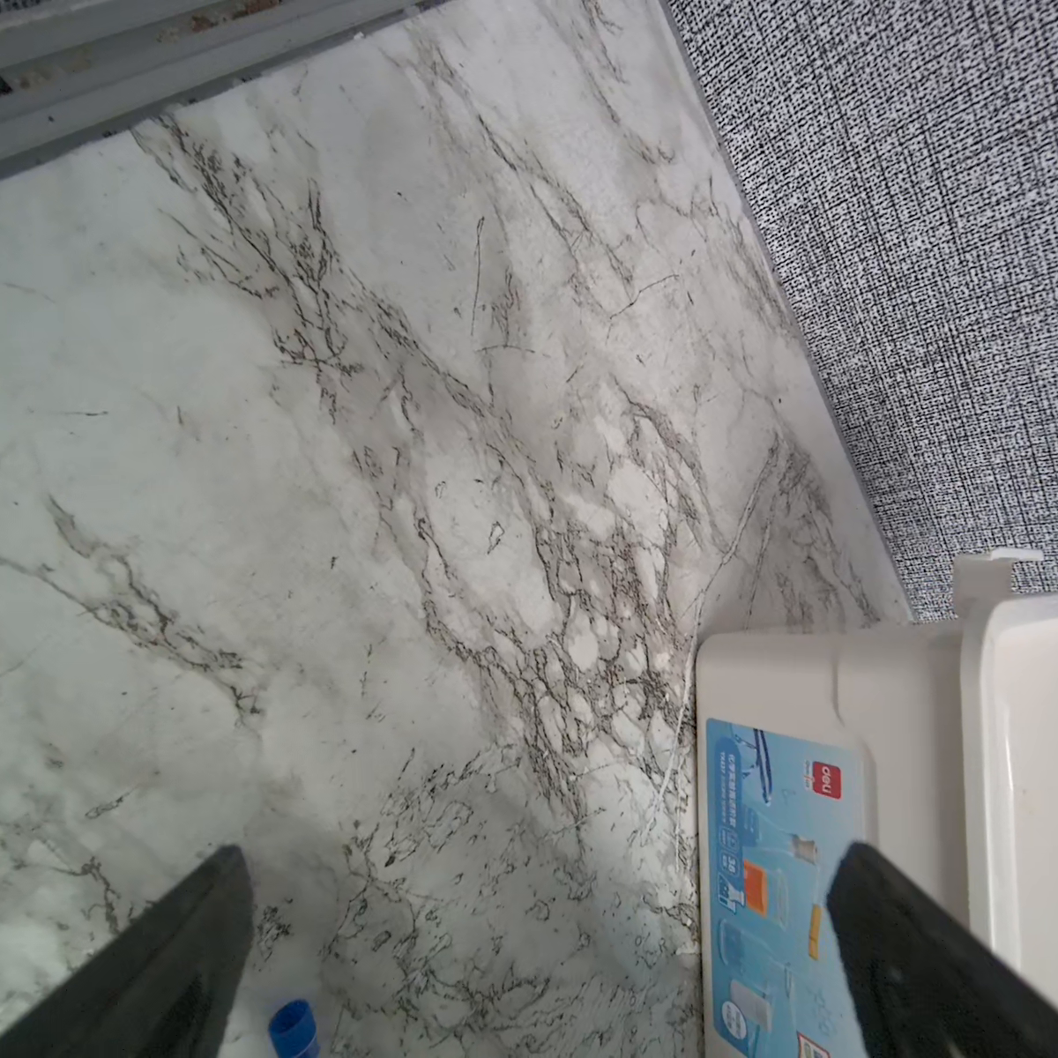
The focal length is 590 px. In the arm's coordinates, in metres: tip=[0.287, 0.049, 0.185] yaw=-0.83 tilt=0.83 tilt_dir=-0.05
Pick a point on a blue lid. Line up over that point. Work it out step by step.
Blue lid: at (294, 1023)
Going straight down, the gripper lands at: (254, 712)
Gap right in the image ≈ 0.018 m
Gap up in the image ≈ -0.114 m
Image right, in the arm's axes = (cos(yaw), sin(yaw)) = (cos(-0.83), sin(-0.83)) = (0.675, -0.738)
Image up, in the arm's axes = (-sin(yaw), cos(yaw)) = (0.738, 0.675)
Move = gap right × image right + gap up × image up = 0.018 × (0.675, -0.738) + (-0.114) × (0.738, 0.675) = (-0.072, -0.090) m
Goal = tip + move = (0.287, 0.049) + (-0.072, -0.090) = (0.215, -0.041) m
Distance to move = √((-0.072)² + (-0.090)²) = 0.115 m
Lined up to begin with (within 0.02 m)? 0.115 ≥ 0.02, so no
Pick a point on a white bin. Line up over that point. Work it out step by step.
White bin: at (923, 740)
Going straight down, the gripper lands at: (254, 712)
Gap right in the image ≈ 0.249 m
Gap up in the image ≈ -0.019 m
Image right, in the arm's axes = (cos(yaw), sin(yaw)) = (cos(-0.83), sin(-0.83)) = (0.675, -0.738)
Image up, in the arm's axes = (-sin(yaw), cos(yaw)) = (0.738, 0.675)
Move = gap right × image right + gap up × image up = 0.249 × (0.675, -0.738) + (-0.019) × (0.738, 0.675) = (0.154, -0.197) m
Goal = tip + move = (0.287, 0.049) + (0.154, -0.197) = (0.441, -0.148) m
Distance to move = √(0.154² + (-0.197)²) = 0.250 m
Lined up to begin with (within 0.02 m)? 0.250 ≥ 0.02, so no
